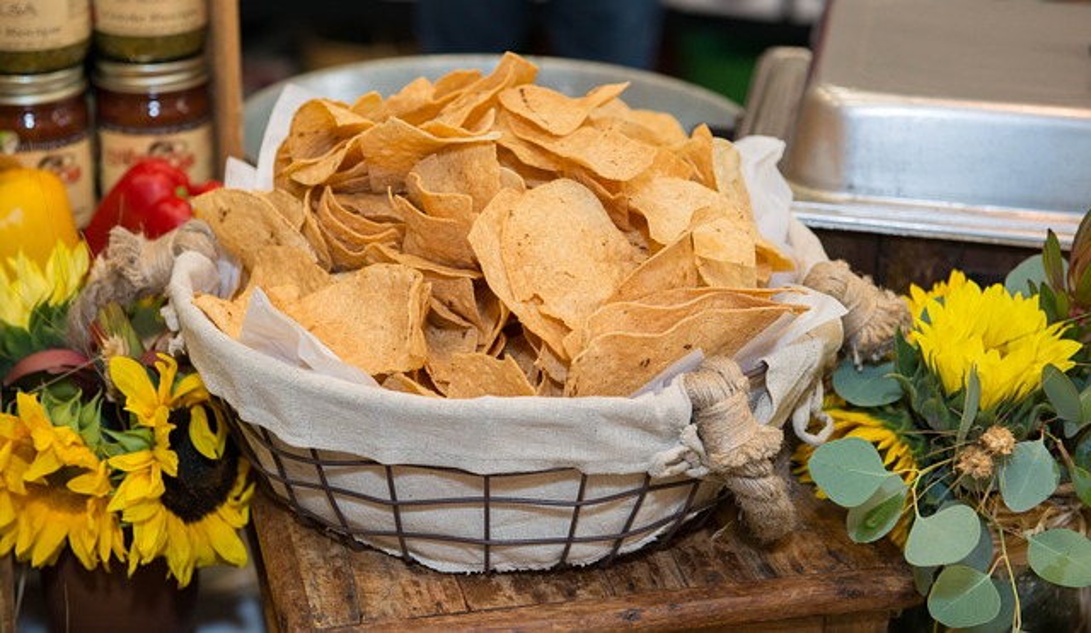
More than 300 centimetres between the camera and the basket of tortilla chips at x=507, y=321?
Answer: No
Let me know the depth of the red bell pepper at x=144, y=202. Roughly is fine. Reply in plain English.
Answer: About 151 centimetres.
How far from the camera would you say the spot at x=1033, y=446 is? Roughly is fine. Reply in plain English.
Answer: Looks like 117 centimetres.
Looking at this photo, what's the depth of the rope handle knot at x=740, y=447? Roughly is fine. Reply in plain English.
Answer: I'd estimate 112 centimetres.
